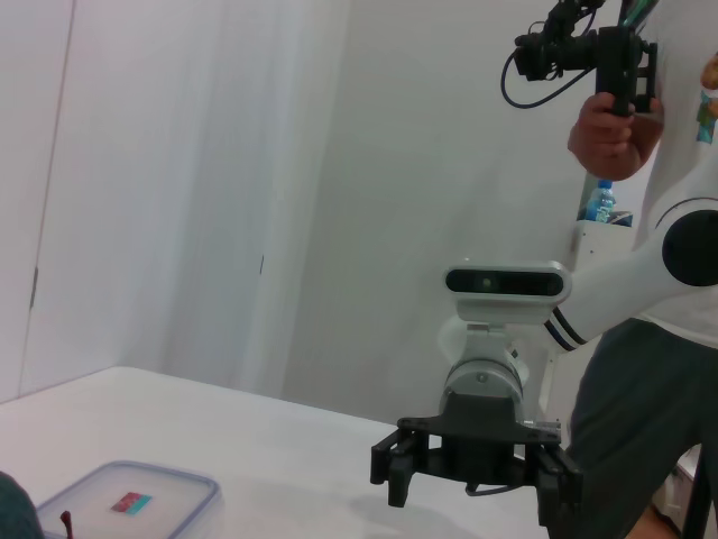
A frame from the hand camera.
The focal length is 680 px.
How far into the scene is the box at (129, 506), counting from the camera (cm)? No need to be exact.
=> Estimated at 56 centimetres.
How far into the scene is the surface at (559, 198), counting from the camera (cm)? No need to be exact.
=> Estimated at 178 centimetres.
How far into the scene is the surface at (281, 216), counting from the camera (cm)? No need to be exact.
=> Estimated at 152 centimetres.
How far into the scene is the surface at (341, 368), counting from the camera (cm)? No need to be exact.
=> Estimated at 182 centimetres.
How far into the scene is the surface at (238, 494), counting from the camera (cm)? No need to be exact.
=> Estimated at 63 centimetres.
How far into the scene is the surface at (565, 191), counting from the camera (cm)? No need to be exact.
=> Estimated at 177 centimetres.
